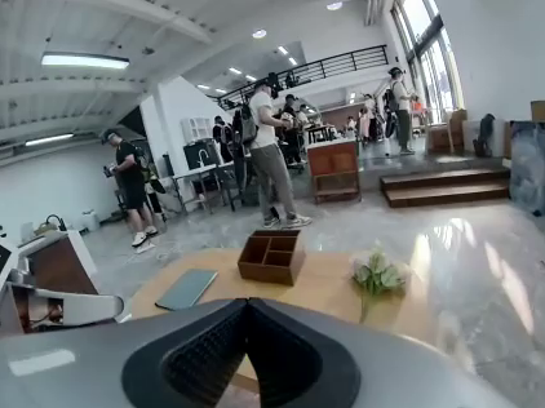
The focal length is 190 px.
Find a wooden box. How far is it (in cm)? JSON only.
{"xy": [273, 256], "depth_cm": 63.1}
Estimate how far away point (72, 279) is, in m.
0.696
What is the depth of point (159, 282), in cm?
74.1
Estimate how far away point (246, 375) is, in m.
0.320
